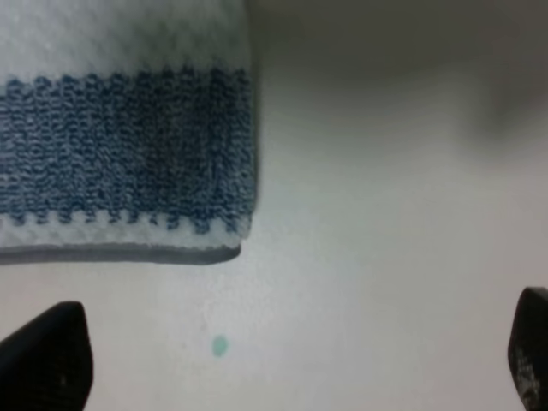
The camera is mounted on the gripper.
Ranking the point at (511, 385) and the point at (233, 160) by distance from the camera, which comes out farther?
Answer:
The point at (511, 385)
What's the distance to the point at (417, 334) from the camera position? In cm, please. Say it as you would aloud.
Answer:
Twenty centimetres
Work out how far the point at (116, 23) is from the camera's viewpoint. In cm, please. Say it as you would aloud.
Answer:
Sixteen centimetres
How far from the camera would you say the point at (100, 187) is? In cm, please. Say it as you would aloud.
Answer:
Eighteen centimetres
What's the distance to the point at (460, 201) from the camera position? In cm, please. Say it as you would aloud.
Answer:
Nineteen centimetres
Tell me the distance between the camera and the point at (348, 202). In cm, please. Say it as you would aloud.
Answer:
Nineteen centimetres
